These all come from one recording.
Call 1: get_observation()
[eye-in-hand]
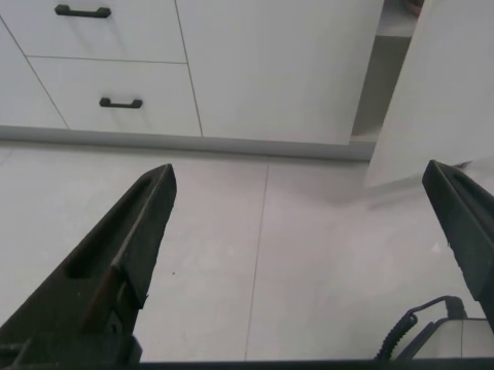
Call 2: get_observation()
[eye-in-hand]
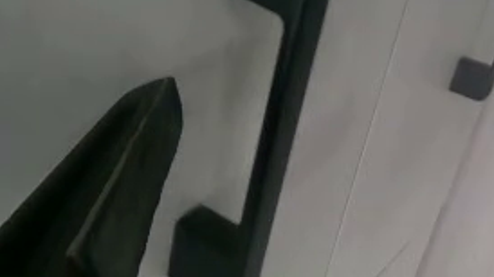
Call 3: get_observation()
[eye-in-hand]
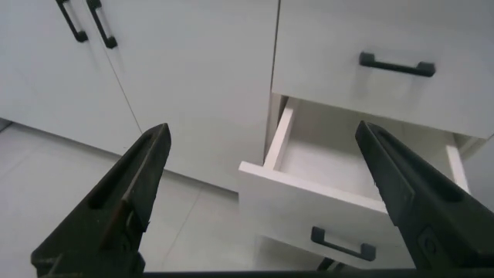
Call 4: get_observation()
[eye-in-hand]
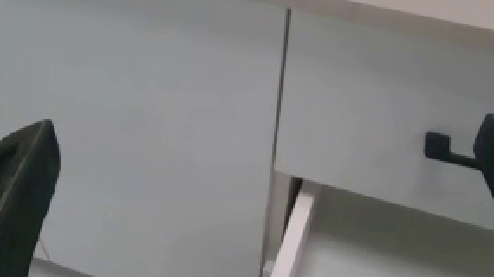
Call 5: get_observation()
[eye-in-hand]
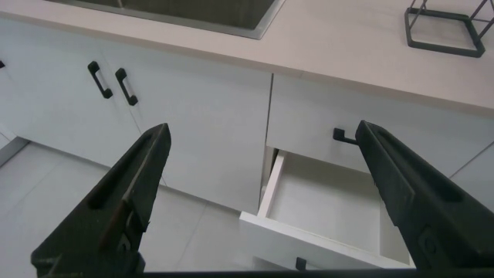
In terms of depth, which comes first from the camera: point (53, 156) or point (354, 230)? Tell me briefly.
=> Point (354, 230).
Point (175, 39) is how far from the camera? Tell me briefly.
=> About 42.8cm from the camera.
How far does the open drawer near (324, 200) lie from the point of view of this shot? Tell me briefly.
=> Estimated at 68.9cm.
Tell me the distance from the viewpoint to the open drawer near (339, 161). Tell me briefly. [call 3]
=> It's roughly 57.2cm from the lens.
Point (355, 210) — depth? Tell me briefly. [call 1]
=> Maybe 79.0cm.
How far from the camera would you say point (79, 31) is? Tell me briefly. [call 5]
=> Around 46.8cm.
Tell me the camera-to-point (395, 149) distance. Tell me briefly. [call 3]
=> 10.6cm from the camera.
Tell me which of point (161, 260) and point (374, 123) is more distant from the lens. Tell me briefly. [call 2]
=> Point (374, 123) is deeper.
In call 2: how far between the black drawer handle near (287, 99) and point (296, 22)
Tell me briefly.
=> ~2.1cm
